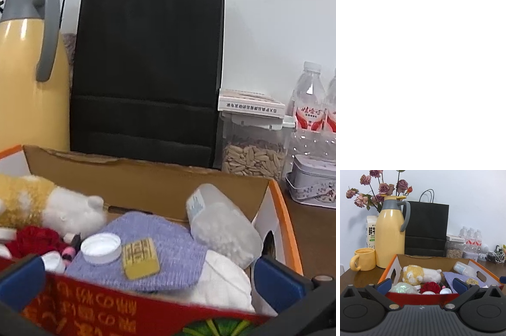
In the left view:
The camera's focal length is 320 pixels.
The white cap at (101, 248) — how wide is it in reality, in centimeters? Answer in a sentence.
The breadth of the white cap at (101, 248) is about 3.0 centimeters.
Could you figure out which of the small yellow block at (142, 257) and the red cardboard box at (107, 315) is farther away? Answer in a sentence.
Of the small yellow block at (142, 257) and the red cardboard box at (107, 315), the one farther from the camera is the small yellow block.
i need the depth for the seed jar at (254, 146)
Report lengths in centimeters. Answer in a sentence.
The range from the camera to the seed jar at (254, 146) is 47.4 centimeters.
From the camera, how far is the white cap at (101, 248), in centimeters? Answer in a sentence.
The white cap at (101, 248) is at a depth of 22.8 centimeters.
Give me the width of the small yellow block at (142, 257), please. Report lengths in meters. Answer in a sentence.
The physical width of the small yellow block at (142, 257) comes out to 0.023 meters.
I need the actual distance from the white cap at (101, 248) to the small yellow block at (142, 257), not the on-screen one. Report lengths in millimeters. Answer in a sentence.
Between the white cap at (101, 248) and the small yellow block at (142, 257), the distance is 43 millimeters.
